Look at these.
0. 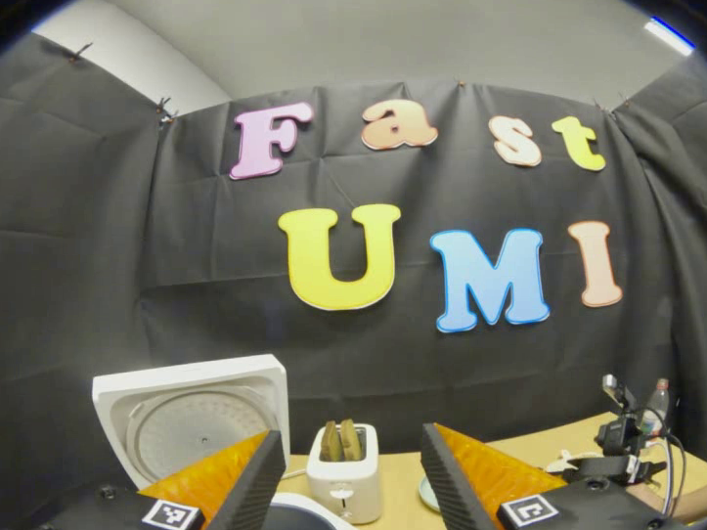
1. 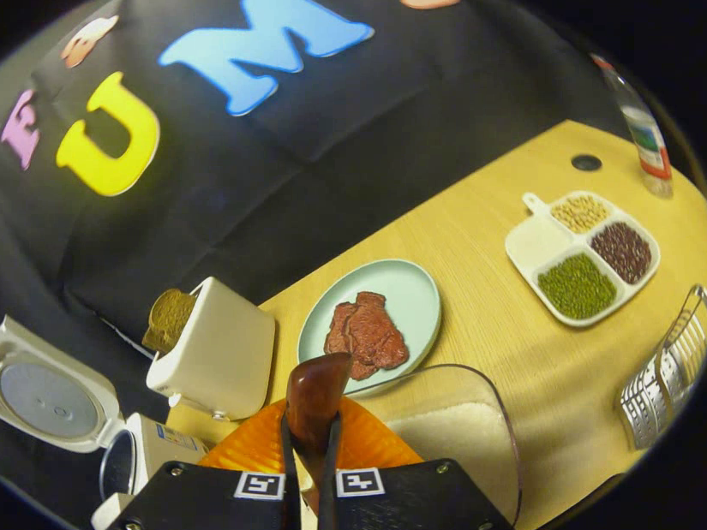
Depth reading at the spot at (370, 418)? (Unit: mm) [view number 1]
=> 107
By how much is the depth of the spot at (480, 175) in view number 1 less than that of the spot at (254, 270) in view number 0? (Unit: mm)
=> 481
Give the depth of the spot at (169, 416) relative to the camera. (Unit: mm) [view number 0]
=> 282
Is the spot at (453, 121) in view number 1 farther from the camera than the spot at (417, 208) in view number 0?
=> No
